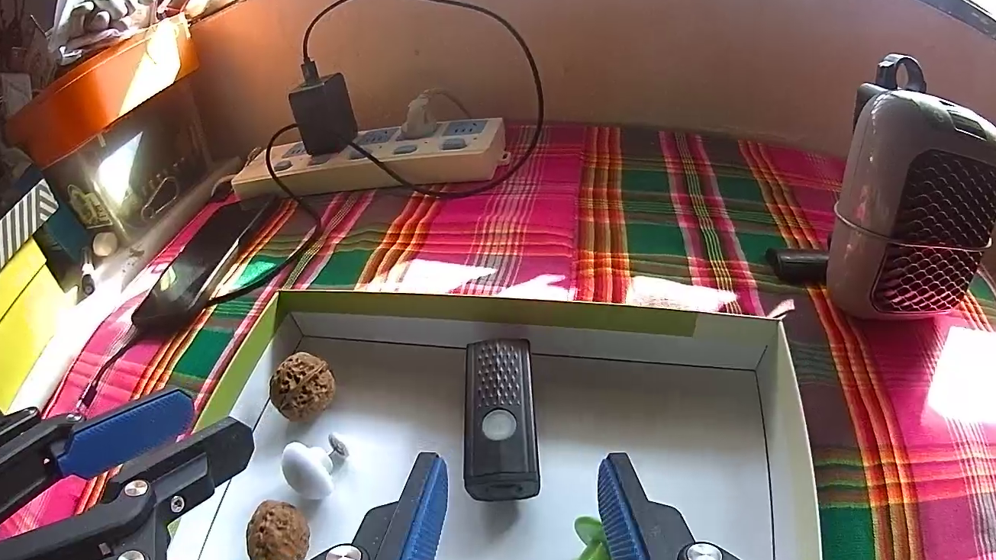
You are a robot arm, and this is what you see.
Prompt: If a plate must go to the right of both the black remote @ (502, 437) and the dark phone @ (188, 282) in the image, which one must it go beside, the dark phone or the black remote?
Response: the black remote

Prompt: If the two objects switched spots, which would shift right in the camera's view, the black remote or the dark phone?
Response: the dark phone

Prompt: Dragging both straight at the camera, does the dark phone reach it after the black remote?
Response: yes

